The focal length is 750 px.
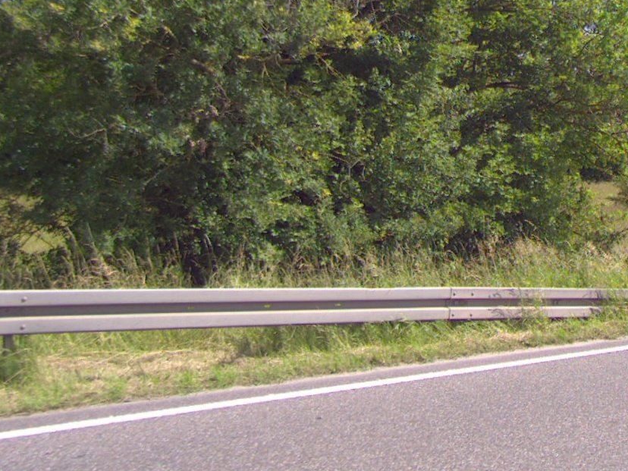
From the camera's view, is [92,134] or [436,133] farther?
[436,133]

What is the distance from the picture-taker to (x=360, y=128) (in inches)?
427

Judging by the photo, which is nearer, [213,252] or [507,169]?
[213,252]

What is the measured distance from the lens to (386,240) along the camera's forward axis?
1239 cm

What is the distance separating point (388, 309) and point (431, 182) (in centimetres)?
524

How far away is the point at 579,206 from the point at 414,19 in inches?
290

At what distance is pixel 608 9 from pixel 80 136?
9.11 meters

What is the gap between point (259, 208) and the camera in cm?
867

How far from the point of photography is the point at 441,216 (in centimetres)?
1072

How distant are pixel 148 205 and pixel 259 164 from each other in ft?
6.16

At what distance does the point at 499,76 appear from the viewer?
16.1 metres

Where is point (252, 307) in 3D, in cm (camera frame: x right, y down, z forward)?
(-50, 57, 635)

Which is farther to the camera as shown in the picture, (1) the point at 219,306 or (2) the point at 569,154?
(2) the point at 569,154

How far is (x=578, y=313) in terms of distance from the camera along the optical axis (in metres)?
7.95

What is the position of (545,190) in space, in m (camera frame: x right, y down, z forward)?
(4.04, -0.74, 12.68)

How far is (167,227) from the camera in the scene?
10.6 metres

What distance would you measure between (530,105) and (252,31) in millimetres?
7489

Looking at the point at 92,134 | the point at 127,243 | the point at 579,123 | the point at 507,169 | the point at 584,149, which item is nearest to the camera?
the point at 127,243

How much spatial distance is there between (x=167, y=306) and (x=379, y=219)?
235 inches

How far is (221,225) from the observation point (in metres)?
10.6

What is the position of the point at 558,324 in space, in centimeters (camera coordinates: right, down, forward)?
(249, 87, 746)

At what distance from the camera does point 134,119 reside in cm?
850

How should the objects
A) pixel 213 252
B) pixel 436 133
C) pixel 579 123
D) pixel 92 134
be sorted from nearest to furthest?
pixel 92 134 → pixel 213 252 → pixel 436 133 → pixel 579 123
